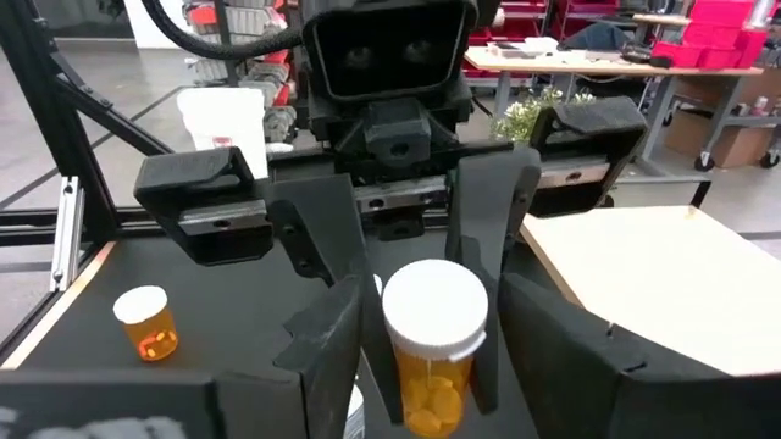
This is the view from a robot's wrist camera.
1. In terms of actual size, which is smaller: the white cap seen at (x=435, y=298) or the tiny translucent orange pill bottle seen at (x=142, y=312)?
the white cap
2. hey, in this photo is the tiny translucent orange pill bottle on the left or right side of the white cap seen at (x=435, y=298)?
left
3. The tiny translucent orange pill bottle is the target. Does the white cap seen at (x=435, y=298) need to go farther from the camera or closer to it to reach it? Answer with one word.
farther
